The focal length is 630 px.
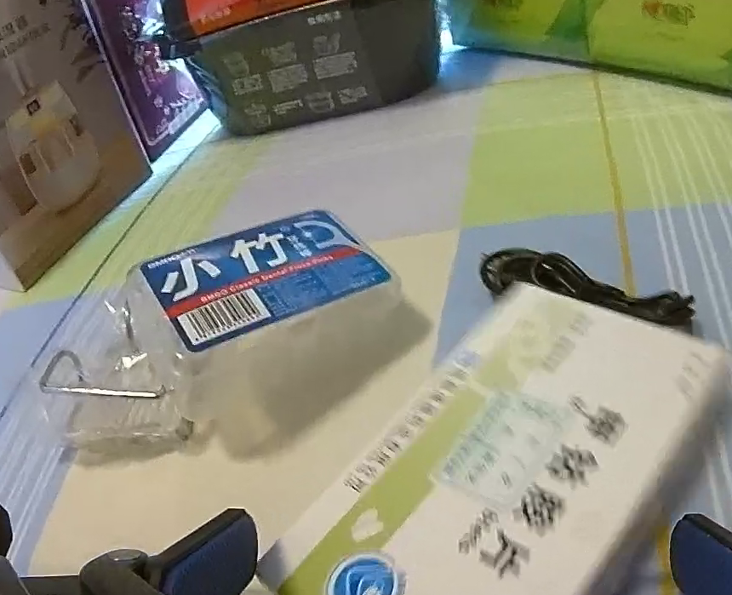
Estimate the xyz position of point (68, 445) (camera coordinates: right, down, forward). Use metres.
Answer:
(-0.129, 0.059, 0.246)

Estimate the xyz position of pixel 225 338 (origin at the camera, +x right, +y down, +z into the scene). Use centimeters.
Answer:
(-4.2, 1.2, 18.8)

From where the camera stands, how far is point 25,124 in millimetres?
350

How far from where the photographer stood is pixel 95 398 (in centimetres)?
24.8

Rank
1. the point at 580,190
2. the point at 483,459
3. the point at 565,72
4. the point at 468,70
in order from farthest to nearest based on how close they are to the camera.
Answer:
the point at 468,70 → the point at 565,72 → the point at 580,190 → the point at 483,459

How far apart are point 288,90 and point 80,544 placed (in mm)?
310

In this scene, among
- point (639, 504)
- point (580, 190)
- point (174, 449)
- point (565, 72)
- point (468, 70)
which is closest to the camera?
point (639, 504)

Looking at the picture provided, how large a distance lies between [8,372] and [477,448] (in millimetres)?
272

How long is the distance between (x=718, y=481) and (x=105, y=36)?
1.465 ft

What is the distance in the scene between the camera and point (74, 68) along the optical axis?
14.68 inches

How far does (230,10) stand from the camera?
36.9 cm

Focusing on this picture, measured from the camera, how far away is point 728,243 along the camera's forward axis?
22.3 cm

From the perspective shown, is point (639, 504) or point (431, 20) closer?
point (639, 504)

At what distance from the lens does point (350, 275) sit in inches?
8.48

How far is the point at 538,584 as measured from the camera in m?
0.122

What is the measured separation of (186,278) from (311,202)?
5.68 inches

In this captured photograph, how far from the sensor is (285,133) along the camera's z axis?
1.418 ft

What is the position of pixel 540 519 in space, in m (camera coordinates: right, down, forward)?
(0.039, 0.050, 0.134)

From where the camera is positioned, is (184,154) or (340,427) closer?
(340,427)

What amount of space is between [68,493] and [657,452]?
0.692 feet

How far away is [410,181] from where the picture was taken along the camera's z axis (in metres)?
0.325

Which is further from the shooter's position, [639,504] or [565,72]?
[565,72]

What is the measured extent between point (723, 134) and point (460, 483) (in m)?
0.251
